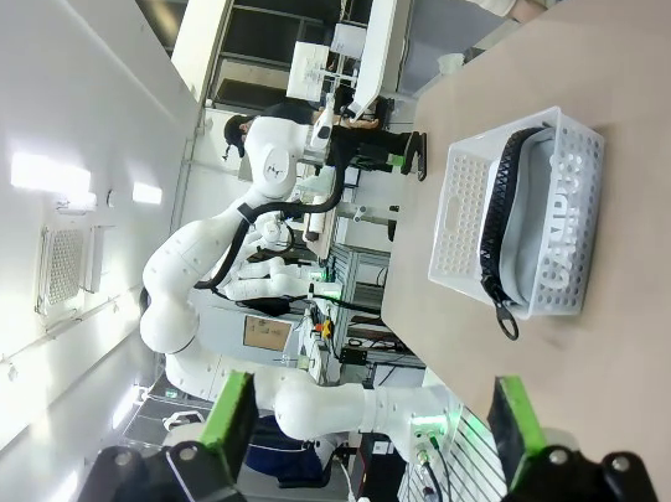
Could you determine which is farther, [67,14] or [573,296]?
[67,14]

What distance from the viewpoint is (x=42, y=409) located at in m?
2.40

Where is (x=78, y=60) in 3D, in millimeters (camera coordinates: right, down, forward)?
(-1524, -1118, 2177)

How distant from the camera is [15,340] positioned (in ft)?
6.81

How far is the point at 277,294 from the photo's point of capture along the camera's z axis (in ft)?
8.26

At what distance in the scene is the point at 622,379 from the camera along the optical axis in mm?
339

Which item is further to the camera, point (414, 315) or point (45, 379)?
point (45, 379)

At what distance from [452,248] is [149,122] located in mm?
3780

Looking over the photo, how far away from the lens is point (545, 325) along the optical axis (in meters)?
0.48

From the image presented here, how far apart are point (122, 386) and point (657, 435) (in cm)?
478.4

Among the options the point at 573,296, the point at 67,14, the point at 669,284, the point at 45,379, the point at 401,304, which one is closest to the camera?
the point at 669,284

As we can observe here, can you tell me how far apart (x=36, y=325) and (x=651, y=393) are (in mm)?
2957

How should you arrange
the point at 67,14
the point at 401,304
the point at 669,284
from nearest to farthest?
the point at 669,284 → the point at 401,304 → the point at 67,14

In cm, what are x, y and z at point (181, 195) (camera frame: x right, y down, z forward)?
(-195.2, -70.2, 542.8)

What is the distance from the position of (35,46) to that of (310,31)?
4503 mm

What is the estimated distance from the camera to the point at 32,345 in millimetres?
2291

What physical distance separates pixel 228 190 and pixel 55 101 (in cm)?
346.9

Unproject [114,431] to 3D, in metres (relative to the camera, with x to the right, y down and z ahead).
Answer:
(-2.281, 1.867, 3.980)

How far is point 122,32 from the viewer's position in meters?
2.63

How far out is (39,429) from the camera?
93.92 inches

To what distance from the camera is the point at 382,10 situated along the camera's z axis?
6.243ft

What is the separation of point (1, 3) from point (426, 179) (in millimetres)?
1908

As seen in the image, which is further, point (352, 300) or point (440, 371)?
point (352, 300)
